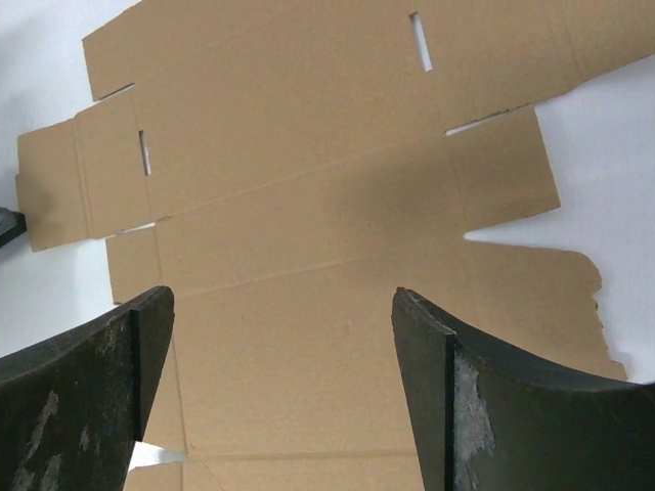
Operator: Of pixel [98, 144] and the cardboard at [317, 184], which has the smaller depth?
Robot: the cardboard at [317, 184]
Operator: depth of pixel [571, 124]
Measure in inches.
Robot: roughly 7.5 inches
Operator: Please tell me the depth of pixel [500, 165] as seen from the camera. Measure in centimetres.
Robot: roughly 20.0 centimetres
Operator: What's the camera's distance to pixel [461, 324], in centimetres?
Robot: roughly 10.9 centimetres
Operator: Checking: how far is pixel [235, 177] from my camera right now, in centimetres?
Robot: roughly 24.7 centimetres
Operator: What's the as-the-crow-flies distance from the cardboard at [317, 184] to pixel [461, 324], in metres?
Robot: roughly 0.136 metres
